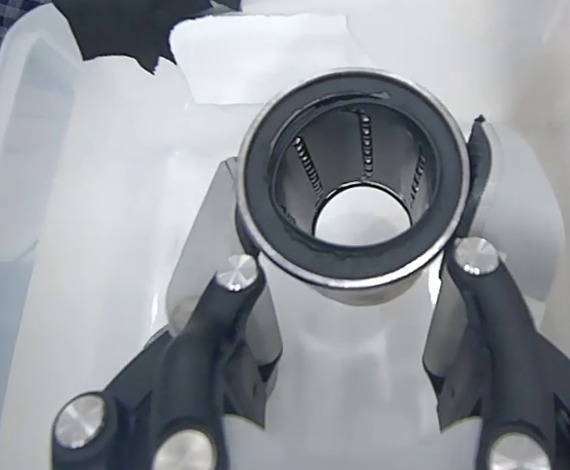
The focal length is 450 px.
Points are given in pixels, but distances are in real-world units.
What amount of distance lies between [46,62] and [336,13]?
101 millimetres

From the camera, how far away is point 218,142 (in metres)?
0.237

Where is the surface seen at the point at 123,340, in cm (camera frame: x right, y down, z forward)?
(-7.2, 4.6, 22.6)

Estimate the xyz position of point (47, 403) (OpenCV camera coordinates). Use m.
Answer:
(-0.102, 0.071, 0.224)

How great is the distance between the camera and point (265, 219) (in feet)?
0.335

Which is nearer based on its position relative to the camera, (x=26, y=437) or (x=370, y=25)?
(x=370, y=25)

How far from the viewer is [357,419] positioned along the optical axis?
0.642ft

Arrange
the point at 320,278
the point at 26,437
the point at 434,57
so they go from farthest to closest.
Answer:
1. the point at 26,437
2. the point at 434,57
3. the point at 320,278

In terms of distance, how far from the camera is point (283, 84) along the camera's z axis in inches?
7.22

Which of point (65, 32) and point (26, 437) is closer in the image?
point (65, 32)

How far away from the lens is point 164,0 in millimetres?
144

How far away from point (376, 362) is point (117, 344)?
11.6cm

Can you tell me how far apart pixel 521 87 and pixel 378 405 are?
146 millimetres

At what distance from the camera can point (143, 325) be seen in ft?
0.743

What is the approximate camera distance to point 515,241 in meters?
0.091

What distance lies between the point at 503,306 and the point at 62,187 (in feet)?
0.538

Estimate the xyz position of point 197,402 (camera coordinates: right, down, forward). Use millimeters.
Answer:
(-13, 24, 74)

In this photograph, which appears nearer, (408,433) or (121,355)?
(408,433)

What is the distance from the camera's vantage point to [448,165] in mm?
97

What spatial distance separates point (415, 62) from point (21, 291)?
0.505 ft

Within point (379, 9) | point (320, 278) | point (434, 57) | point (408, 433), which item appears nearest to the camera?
point (320, 278)

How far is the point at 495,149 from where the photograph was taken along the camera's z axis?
9.6 cm

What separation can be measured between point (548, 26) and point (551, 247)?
8.9 cm
